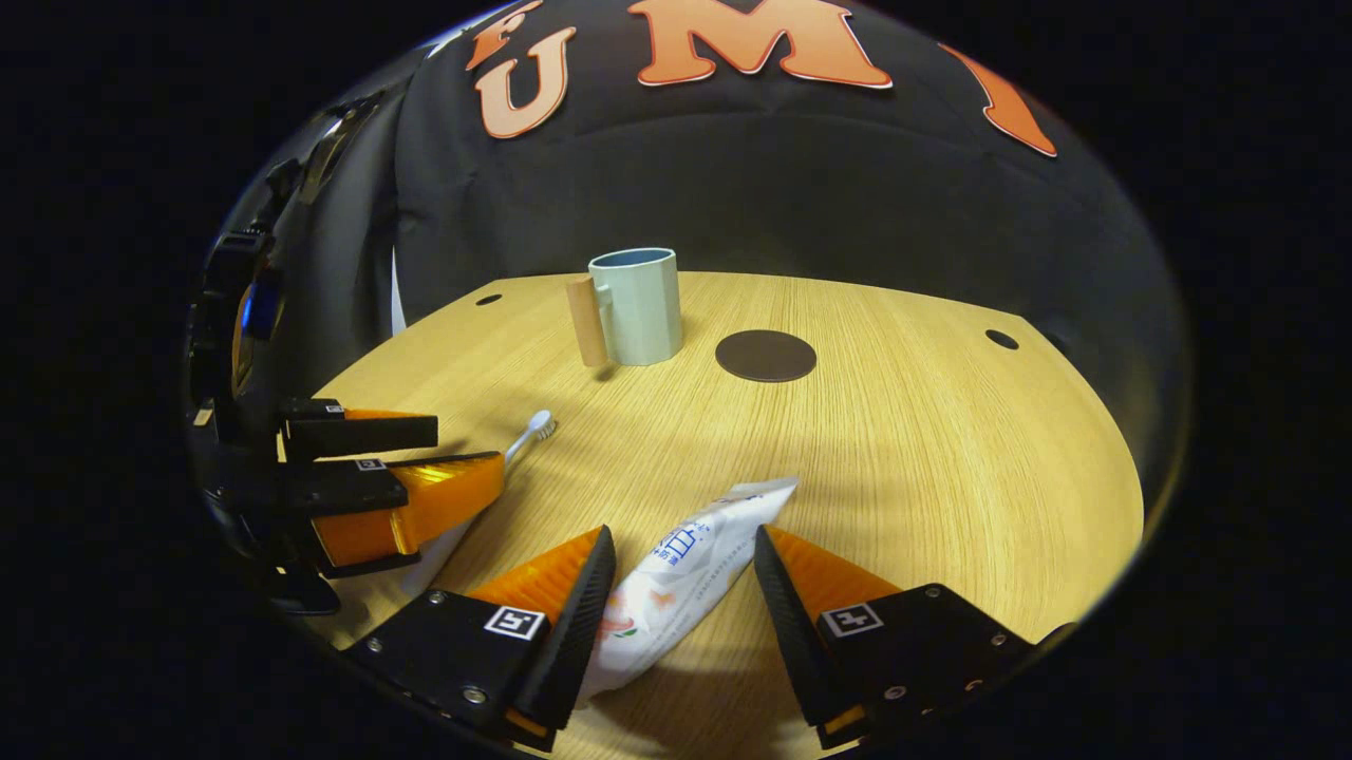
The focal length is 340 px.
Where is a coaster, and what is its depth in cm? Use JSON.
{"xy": [763, 355], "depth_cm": 29.5}
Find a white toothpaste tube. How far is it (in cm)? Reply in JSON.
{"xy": [659, 603], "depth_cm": 10.6}
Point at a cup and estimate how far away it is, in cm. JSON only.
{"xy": [626, 297], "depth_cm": 26.2}
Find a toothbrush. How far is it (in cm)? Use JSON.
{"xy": [438, 547], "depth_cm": 13.2}
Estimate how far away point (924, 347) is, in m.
0.286
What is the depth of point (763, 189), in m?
0.393
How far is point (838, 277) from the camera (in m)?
0.453
